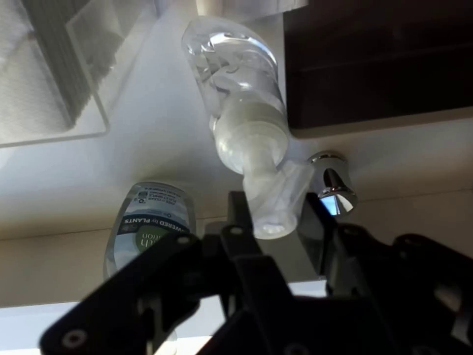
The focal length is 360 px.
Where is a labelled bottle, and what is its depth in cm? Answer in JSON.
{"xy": [152, 224], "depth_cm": 36.1}
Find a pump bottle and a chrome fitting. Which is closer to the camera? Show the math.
Pump bottle: at (233, 74), depth ≈ 24.0 cm
Chrome fitting: at (333, 184), depth ≈ 35.3 cm
Comparison: 24.0 < 35.3
Closer: pump bottle
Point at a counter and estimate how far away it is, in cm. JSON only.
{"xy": [145, 118], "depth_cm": 36.1}
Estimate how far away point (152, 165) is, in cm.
39.9
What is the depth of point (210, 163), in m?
0.39
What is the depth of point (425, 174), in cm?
40.1
